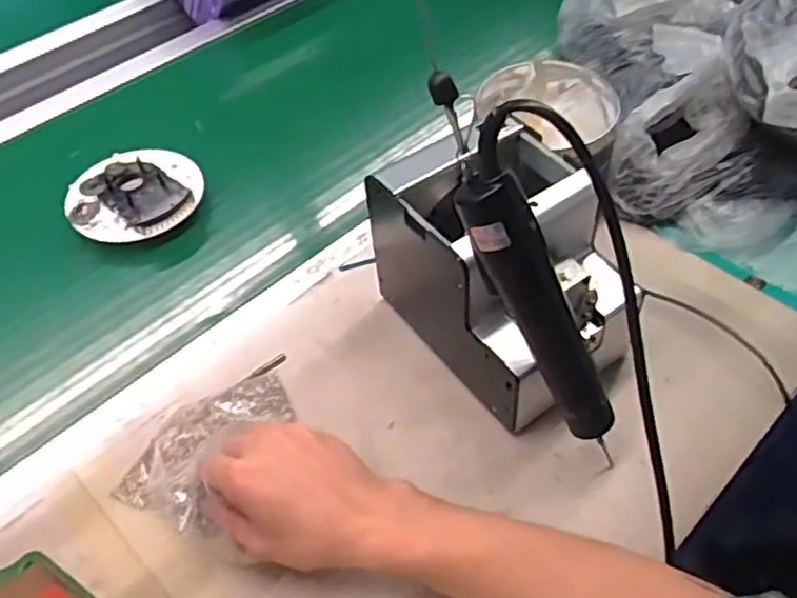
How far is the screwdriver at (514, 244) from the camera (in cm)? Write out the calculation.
Opposite edges: (445, 72), (587, 439)
Physical span parallel to the image plane ≈ 25.1 cm
Span in pixels = √((587 − 445)² + (439 − 72)²) = 394 px
Focal length ≈ 720 px
Depth = focal length × physical span / span in pixels = 720 × 25.1 / 394 = 45.9 cm
